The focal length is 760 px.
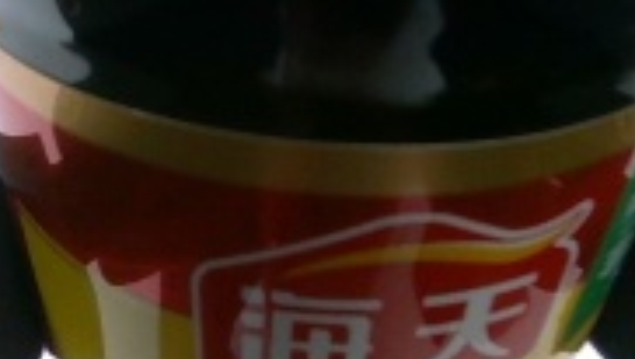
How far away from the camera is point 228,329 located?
0.212 feet

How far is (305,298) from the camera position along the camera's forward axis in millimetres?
61

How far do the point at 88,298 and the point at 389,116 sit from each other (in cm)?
3.5

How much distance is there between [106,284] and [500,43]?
0.129 feet

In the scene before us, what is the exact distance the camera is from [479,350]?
6.9 cm

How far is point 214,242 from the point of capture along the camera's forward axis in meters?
0.059

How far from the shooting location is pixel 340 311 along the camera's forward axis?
6.2 cm

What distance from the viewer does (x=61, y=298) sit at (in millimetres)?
73

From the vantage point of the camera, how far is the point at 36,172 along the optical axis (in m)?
0.064

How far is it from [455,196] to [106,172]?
27mm

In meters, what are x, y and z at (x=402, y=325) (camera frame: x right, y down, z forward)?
(0.007, 0.012, 0.064)

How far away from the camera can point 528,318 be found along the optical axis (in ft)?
0.227

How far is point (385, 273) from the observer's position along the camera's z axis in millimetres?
60

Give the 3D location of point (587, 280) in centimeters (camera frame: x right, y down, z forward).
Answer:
(2.5, 0.9, 7.3)

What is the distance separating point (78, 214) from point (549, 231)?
1.53 inches

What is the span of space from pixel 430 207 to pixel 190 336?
25 mm

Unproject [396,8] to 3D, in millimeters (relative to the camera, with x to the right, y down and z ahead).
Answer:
(5, -10, 47)
